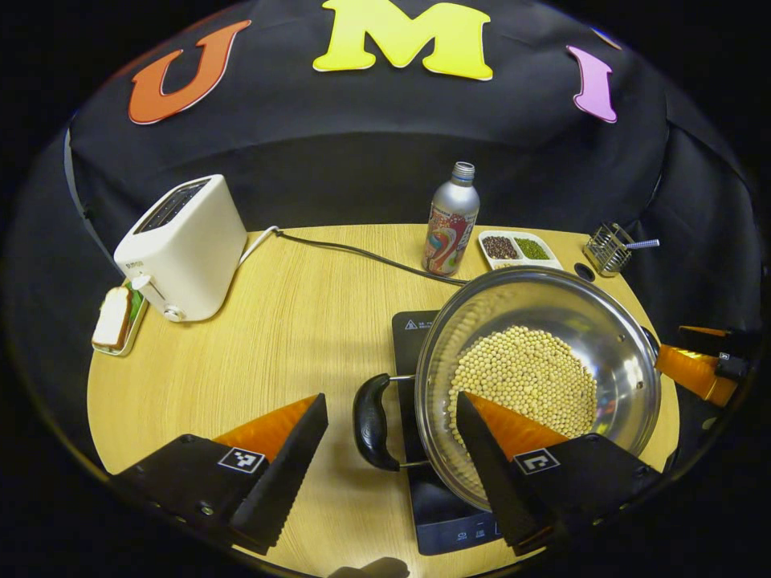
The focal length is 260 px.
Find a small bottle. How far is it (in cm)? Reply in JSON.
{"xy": [455, 199], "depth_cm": 29.1}
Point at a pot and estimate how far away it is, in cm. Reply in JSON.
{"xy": [538, 298], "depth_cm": 24.5}
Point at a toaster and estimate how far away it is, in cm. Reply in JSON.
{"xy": [181, 247], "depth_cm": 22.0}
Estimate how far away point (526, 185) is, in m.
0.513
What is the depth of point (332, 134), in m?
0.381
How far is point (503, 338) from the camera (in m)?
0.250
